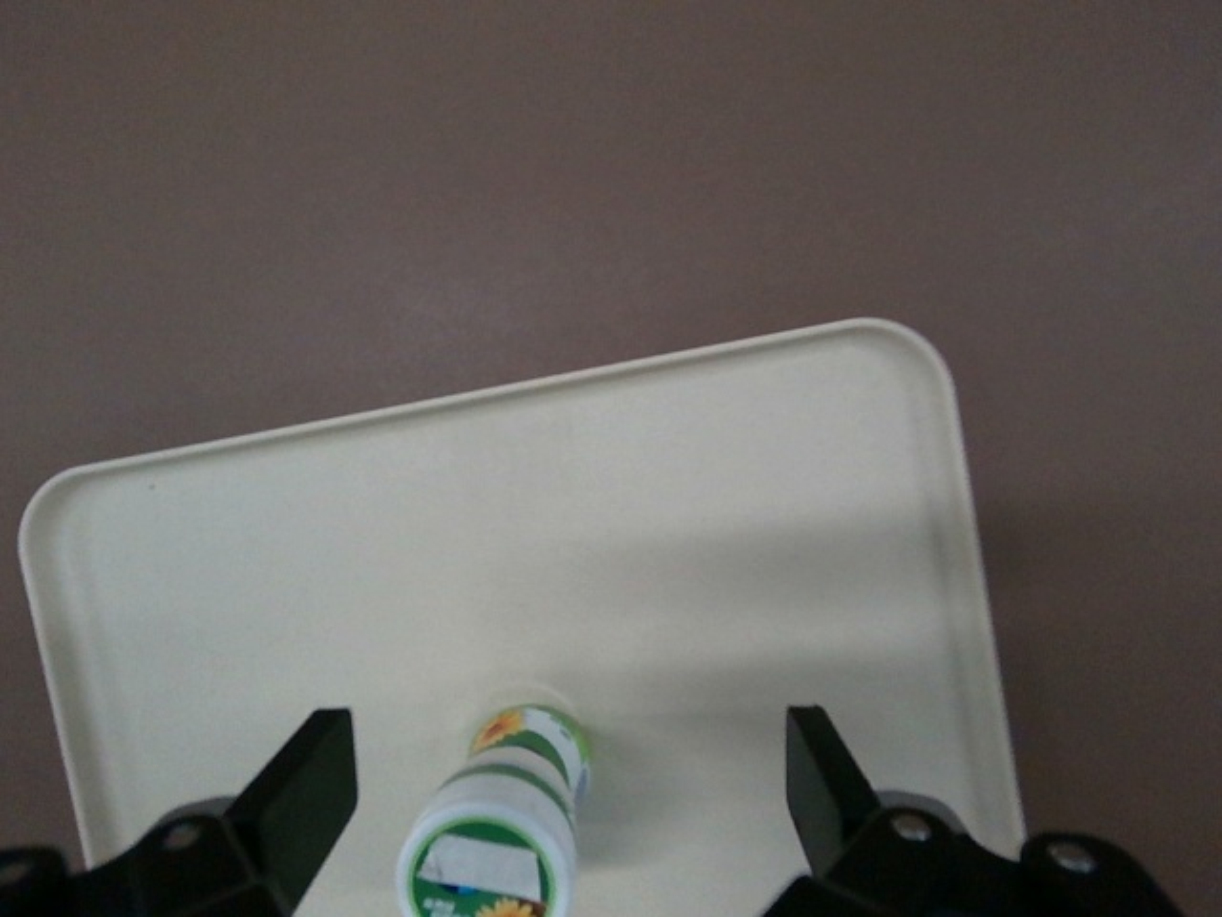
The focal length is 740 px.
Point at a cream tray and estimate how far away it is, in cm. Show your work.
Position in the image: (573, 518)
Edges: (64, 756), (982, 584)
Apparent size = sqrt((982 - 64)**2 + (756 - 584)**2) = 934 px
Actual size ~ 38.7 cm
Depth = focal length * actual size / apparent size = 740 * 38.7 / 934 = 30.7 cm
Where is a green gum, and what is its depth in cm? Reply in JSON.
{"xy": [493, 831], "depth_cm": 22.3}
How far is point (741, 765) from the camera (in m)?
0.298
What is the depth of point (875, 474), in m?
0.289
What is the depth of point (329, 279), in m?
0.302
